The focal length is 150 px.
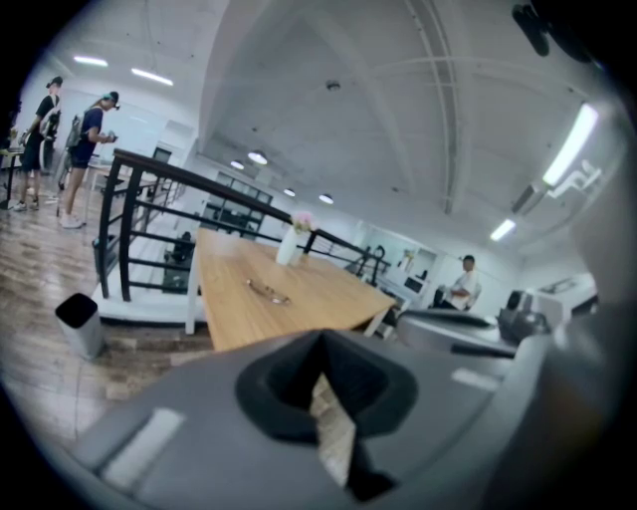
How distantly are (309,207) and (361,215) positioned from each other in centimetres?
250.8

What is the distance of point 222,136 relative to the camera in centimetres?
379.0

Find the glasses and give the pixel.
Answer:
[266, 293]

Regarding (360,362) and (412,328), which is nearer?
(360,362)

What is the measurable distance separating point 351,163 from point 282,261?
4416mm

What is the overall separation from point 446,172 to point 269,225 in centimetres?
661.3

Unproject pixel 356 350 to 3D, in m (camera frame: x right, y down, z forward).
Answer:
(0.021, 0.053, 0.073)

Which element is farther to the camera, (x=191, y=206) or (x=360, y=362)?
(x=191, y=206)

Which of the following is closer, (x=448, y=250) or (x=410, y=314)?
(x=410, y=314)

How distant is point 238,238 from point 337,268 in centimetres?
83.0

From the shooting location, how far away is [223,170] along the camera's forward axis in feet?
16.149

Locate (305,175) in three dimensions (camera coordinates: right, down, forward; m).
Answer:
(-0.584, -3.181, 5.621)

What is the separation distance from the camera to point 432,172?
295.6cm

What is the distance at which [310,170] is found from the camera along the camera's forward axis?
515.2cm

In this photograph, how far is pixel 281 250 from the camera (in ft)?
2.479

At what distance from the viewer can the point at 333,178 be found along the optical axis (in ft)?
17.107

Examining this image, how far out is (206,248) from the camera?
20.18 inches

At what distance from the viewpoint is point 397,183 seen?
4.095 m
